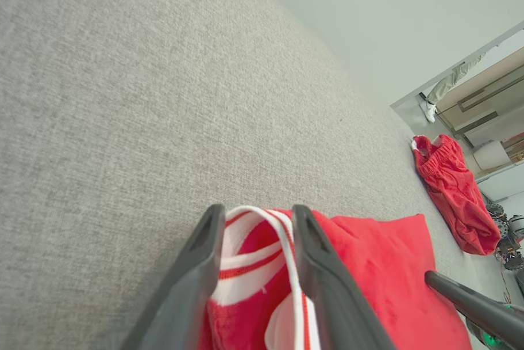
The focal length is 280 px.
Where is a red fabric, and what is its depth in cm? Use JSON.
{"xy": [451, 186], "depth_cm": 37.2}
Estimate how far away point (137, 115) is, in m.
0.121
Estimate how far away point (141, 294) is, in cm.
10.4
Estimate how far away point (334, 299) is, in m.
0.070
